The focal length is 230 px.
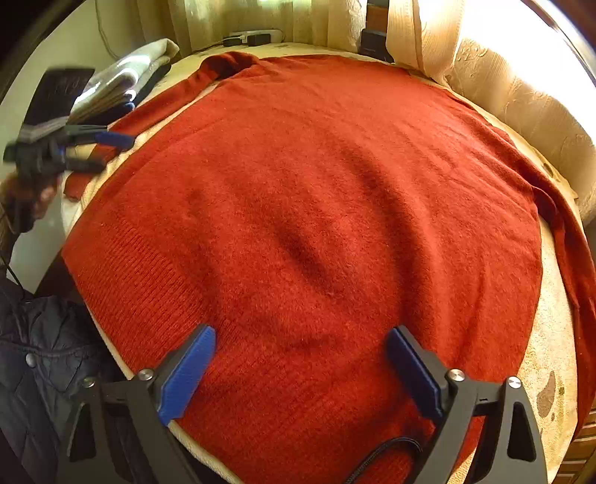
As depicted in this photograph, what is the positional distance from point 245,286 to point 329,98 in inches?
9.69

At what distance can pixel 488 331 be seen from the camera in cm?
10.8

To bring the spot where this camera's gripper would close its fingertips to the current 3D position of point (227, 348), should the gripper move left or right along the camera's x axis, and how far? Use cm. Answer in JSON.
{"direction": "left", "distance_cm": 3.9}

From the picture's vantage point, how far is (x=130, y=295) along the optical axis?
0.386 feet

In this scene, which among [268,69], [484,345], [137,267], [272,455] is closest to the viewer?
[272,455]

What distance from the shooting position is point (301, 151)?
17.3 cm

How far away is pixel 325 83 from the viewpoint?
25.1cm

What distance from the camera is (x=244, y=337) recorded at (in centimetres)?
11.1

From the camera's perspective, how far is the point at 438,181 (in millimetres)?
164

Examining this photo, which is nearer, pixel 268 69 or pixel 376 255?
pixel 376 255

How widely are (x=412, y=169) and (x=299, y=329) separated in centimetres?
15.8

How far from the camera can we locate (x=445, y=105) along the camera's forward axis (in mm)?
250

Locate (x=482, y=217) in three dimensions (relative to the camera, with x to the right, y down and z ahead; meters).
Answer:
(0.154, -0.039, 0.148)

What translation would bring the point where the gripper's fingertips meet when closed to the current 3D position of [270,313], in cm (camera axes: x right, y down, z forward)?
(-1.7, -1.1, -1.3)

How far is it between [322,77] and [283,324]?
1.143 ft

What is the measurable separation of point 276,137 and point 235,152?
1.54 inches

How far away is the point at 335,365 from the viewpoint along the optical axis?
4.14 inches

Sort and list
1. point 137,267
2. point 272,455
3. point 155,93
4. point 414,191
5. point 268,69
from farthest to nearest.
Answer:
point 155,93, point 268,69, point 414,191, point 137,267, point 272,455

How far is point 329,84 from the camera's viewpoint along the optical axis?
25.2cm

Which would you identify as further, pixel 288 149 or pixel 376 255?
pixel 288 149

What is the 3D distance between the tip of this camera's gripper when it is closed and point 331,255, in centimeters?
4.4

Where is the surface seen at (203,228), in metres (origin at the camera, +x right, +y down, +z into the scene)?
(-0.063, -0.022, 0.138)

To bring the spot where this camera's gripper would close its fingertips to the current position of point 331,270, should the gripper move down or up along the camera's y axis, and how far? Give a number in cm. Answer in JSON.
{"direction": "up", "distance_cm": 3.2}

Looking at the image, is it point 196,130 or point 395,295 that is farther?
point 196,130

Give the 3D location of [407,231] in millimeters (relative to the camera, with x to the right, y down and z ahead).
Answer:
(69, -21, 137)

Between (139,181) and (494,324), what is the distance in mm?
301

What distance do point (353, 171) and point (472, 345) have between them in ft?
0.49
